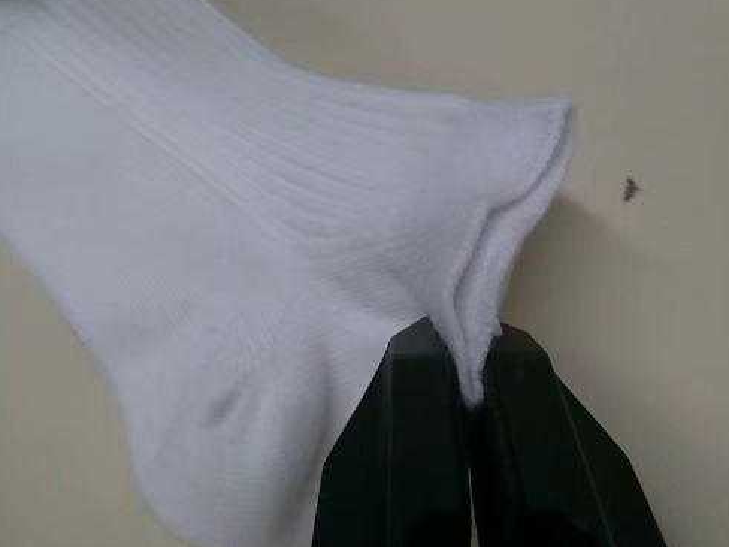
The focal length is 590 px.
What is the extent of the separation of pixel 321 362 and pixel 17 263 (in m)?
0.081

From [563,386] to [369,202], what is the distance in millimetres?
58

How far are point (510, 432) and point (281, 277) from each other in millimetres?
62

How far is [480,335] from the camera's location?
0.077 m

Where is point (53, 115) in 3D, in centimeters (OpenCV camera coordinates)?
(-8.0, -4.1, 15.4)

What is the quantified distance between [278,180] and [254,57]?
0.147ft

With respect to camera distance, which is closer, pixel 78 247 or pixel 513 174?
pixel 513 174

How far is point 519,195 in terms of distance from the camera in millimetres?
97

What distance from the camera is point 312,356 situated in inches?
4.02

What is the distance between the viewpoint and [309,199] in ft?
0.399

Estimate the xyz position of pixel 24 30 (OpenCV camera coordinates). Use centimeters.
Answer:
(-9.5, -6.8, 16.8)

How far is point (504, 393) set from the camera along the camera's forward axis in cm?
6.7

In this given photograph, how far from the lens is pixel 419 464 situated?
0.199 feet

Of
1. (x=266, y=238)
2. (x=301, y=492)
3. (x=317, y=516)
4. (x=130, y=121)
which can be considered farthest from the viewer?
(x=130, y=121)

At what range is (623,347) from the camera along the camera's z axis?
108mm

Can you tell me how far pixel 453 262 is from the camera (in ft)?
0.299

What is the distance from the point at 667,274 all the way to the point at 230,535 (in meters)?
0.096

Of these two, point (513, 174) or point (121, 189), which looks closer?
point (513, 174)

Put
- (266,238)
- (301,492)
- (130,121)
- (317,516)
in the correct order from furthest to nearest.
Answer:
1. (130,121)
2. (266,238)
3. (301,492)
4. (317,516)

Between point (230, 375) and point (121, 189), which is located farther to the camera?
point (121, 189)

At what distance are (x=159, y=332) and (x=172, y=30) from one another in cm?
9.0

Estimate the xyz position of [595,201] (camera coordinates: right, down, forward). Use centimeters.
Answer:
(5.1, -1.6, 12.5)

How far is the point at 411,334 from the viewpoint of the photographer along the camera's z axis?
8.1 centimetres
